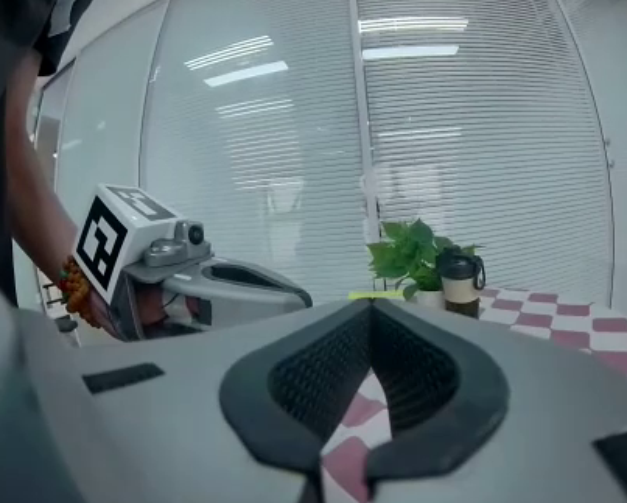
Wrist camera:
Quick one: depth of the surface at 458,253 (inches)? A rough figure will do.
17 in
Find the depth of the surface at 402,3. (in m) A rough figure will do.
0.60 m
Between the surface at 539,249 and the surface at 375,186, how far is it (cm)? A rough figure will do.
71 cm
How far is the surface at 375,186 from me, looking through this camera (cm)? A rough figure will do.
78 cm
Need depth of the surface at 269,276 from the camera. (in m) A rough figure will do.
0.21 m
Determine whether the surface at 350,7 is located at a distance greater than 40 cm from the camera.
Yes
